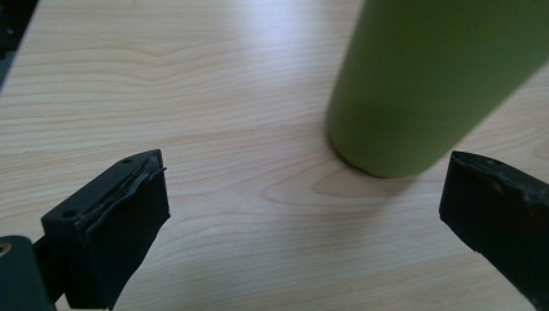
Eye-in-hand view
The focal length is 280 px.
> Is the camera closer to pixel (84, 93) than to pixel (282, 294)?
No.
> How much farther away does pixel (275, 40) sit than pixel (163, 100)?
4.3cm.
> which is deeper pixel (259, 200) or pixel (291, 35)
Pixel (291, 35).
